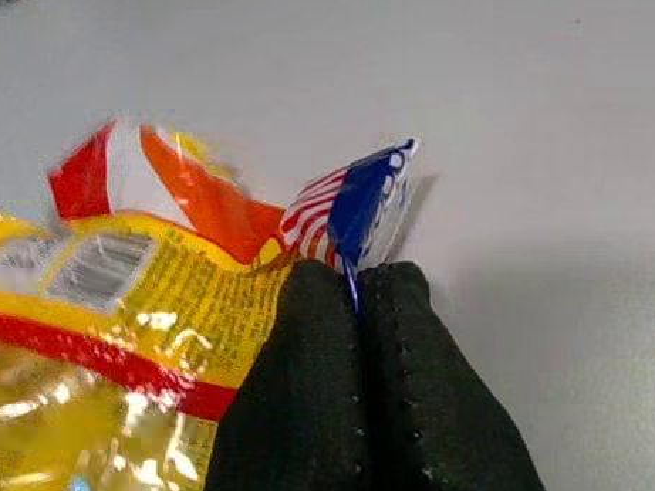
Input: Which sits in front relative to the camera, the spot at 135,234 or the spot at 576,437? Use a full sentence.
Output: Between the spot at 576,437 and the spot at 135,234, the nearer to the camera turns out to be the spot at 576,437.
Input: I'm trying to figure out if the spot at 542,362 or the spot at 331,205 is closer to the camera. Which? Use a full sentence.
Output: Between the spot at 331,205 and the spot at 542,362, the nearer to the camera turns out to be the spot at 542,362.
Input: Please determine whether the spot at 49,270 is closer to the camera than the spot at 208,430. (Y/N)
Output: N.
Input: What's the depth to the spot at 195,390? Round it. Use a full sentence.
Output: Looking through the camera, the spot at 195,390 is about 0.11 meters away.
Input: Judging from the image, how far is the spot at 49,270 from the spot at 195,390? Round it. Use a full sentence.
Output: The distance of the spot at 49,270 from the spot at 195,390 is about 0.05 meters.
